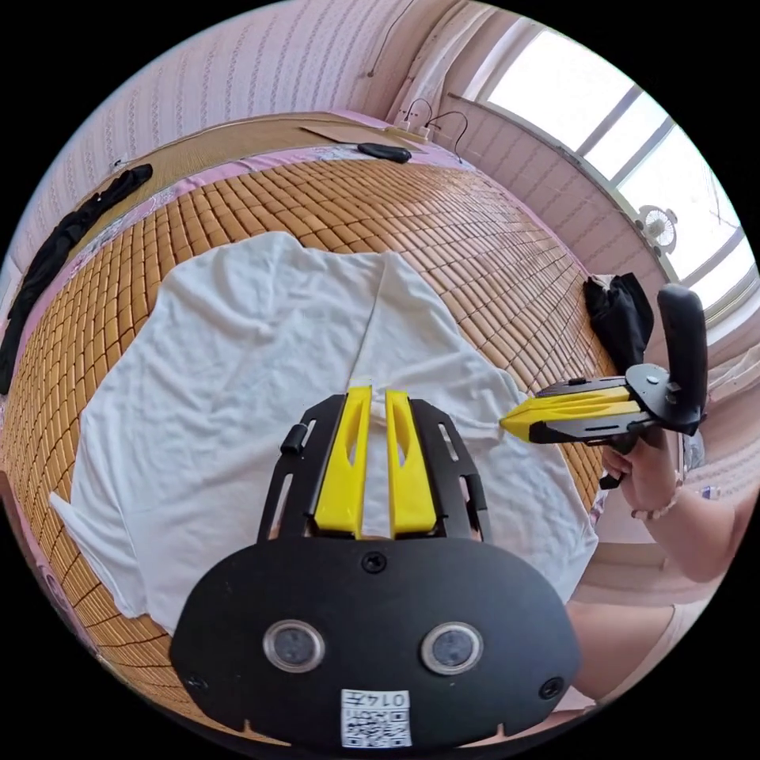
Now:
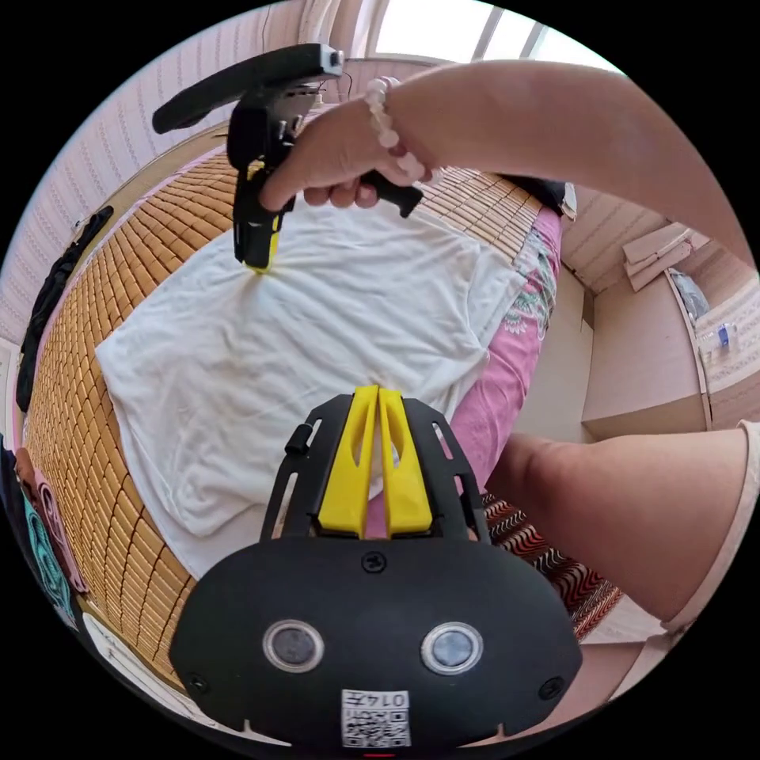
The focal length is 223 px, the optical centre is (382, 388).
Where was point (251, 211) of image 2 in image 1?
moved
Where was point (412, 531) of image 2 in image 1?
on the gripper
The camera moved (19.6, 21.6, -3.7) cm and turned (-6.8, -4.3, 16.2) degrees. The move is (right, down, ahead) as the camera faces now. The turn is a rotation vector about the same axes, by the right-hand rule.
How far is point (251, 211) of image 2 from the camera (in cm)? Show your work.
Same point in image 1: it moved, so can't triangulate
Estimated depth ≈ 10.8 cm
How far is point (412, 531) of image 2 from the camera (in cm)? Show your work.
Same point in image 1: it moves with the camera, so can't triangulate
Estimated depth ≈ 6.0 cm
